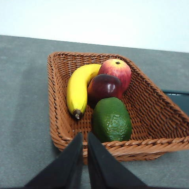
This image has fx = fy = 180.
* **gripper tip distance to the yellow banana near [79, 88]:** 20.5 centimeters
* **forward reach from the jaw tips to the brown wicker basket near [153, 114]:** 17.5 centimeters
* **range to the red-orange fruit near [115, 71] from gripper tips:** 25.0 centimeters
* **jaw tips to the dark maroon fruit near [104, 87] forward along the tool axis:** 19.3 centimeters
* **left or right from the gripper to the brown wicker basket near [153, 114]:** right
